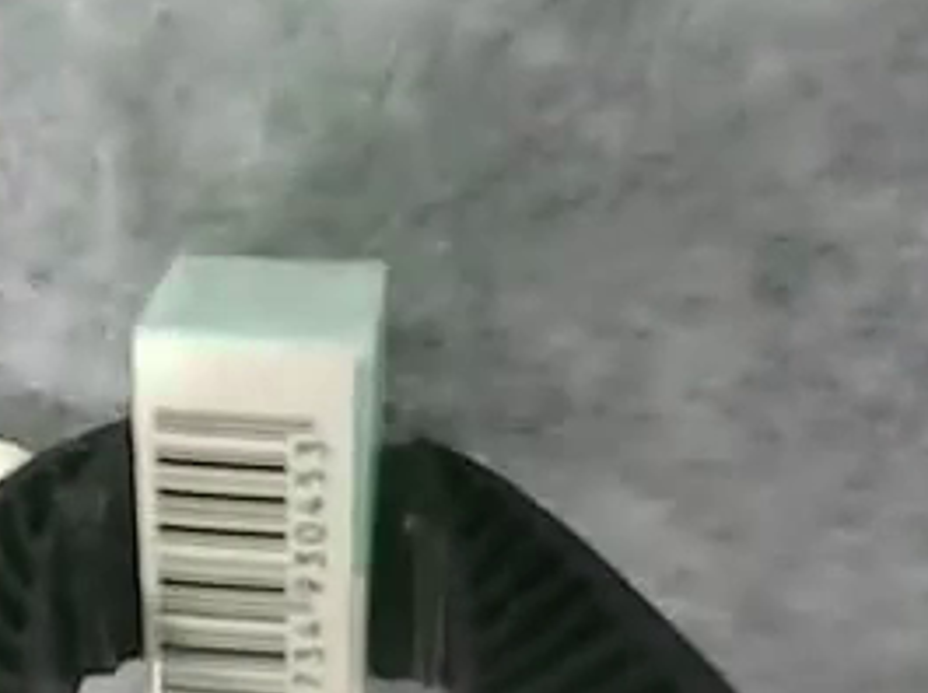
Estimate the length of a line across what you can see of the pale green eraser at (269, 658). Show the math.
Physical size: about 1.7 cm
Endpoints: (146, 655), (366, 662)
Size in pixels = sqrt((366 - 146)^2 + (662 - 655)^2) = 220 px
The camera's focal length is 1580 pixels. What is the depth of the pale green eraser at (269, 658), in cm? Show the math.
Distance = focal length * physical size / size in pixels = 1580 * 1.7 / 220 = 12.2 cm
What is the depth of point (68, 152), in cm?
13.4
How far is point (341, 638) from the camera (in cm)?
11.8
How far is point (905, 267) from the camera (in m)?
0.14
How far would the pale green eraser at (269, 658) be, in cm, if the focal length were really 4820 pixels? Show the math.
Distance = focal length * physical size / size in pixels = 4820 * 1.7 / 220 = 37.2 cm
